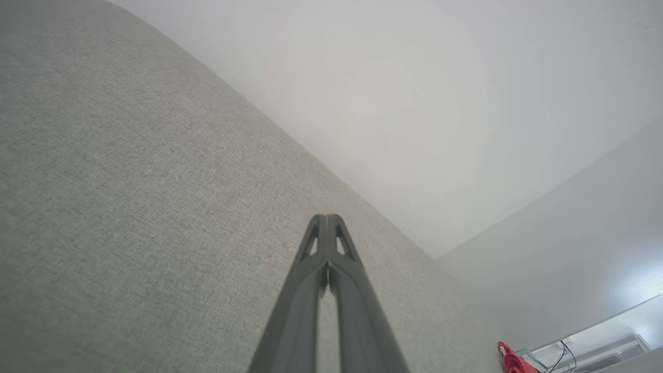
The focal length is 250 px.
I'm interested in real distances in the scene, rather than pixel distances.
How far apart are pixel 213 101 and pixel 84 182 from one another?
0.23 metres

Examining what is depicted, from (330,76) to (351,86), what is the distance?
0.173 ft

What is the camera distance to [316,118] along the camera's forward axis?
1.973 feet

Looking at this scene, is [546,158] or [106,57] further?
[546,158]

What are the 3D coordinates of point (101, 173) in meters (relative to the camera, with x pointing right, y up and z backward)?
(-0.174, 0.018, -0.185)

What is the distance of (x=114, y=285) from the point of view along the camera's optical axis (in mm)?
152

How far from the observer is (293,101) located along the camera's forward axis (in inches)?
22.93

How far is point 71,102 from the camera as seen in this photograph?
20.4cm

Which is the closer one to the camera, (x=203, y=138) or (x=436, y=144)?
(x=203, y=138)

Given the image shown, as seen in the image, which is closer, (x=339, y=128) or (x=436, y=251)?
(x=339, y=128)

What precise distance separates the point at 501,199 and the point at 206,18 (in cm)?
84.5

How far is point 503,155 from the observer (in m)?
0.64

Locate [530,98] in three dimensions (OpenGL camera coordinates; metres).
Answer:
(0.459, 0.231, -0.565)

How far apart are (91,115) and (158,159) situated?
0.06 metres

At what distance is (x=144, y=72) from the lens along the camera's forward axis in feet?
0.99

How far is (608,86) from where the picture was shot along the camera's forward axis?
523 mm

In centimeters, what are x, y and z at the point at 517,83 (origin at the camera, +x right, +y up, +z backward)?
(41.7, 25.7, -55.0)

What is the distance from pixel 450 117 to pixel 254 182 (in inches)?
19.85

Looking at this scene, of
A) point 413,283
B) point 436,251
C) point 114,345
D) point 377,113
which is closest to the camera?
point 114,345

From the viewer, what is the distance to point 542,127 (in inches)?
23.57

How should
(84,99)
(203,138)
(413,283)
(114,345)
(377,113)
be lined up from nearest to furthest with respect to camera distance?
(114,345), (84,99), (203,138), (413,283), (377,113)

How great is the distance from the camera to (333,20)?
0.50 metres

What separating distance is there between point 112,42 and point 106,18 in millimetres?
80
